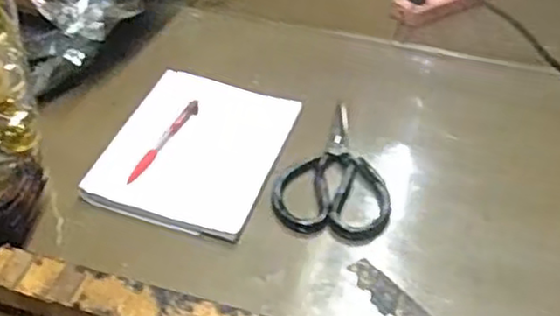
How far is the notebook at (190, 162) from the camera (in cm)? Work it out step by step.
Endpoints: (79, 193), (301, 103)
Physical size ≈ 23.4 cm
Apparent size = √((301 - 79)² + (193 - 103)²) = 240 px
Focal length ≈ 700 px
Depth = focal length × physical size / apparent size = 700 × 23.4 / 240 = 68.2 cm
